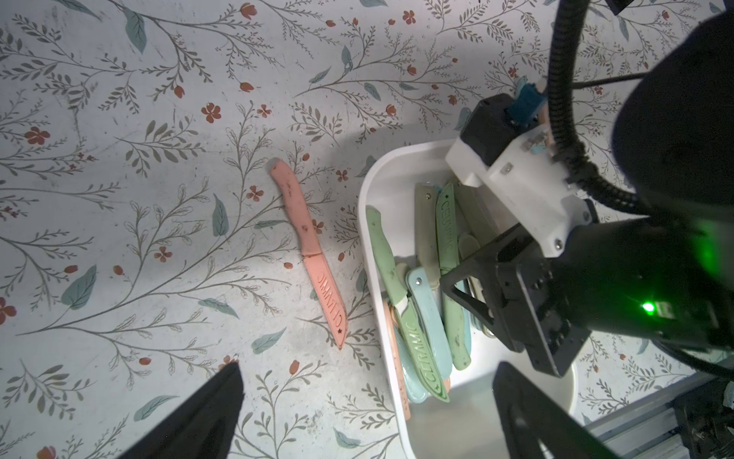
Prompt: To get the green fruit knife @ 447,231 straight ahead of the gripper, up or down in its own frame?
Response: down

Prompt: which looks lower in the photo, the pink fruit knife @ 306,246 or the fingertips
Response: The fingertips.

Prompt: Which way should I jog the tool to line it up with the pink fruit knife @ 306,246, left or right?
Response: left

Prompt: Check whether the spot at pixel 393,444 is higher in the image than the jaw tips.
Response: No.

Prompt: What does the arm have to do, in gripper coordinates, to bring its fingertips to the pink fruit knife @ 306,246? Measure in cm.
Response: left by 5.5, down by 3.2 and forward by 14.1

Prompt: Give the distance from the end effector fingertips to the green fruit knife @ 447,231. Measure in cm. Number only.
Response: 19.0

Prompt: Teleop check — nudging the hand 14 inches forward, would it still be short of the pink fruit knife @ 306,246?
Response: No.

